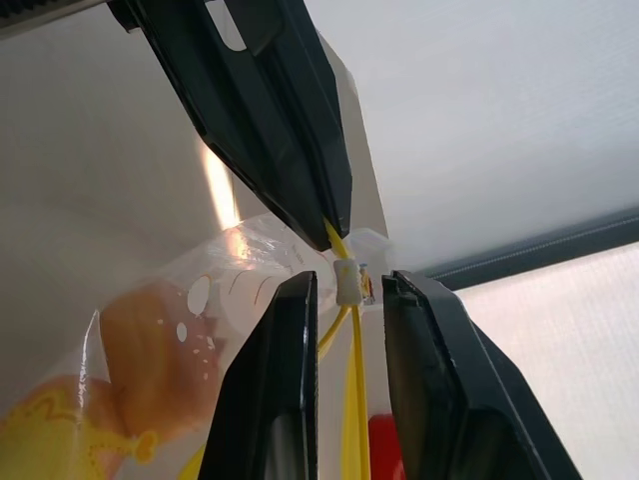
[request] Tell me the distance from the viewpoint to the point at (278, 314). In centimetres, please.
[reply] 7.4 cm.
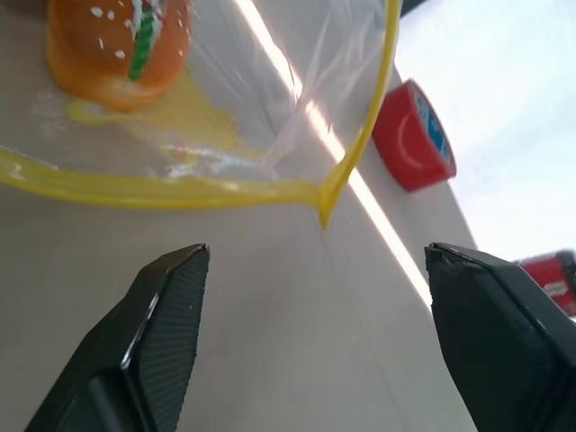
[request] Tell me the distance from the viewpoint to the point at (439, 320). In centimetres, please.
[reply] 8.8 cm.
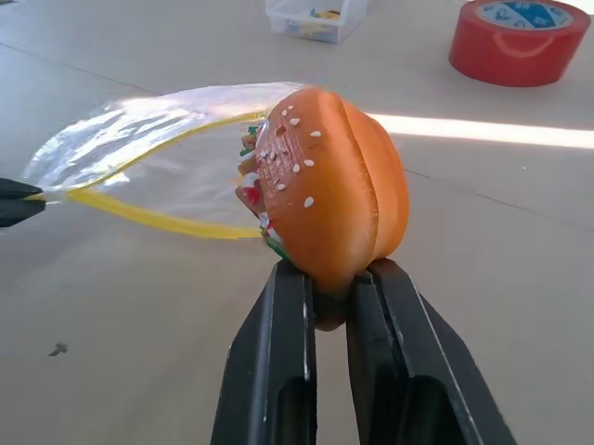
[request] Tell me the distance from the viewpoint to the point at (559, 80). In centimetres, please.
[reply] 34.4 cm.
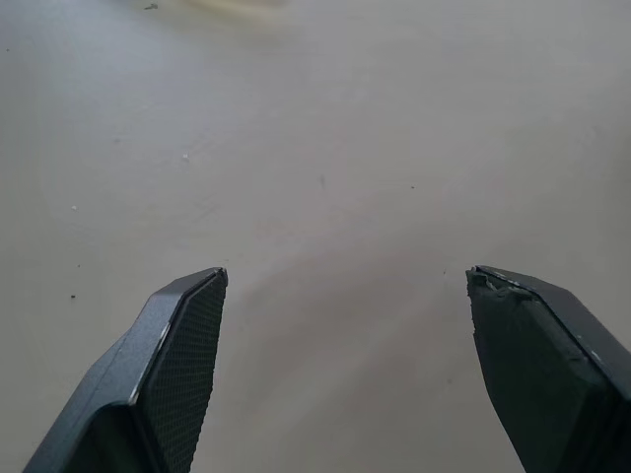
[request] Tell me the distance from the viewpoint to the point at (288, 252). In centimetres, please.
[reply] 13.4 cm.
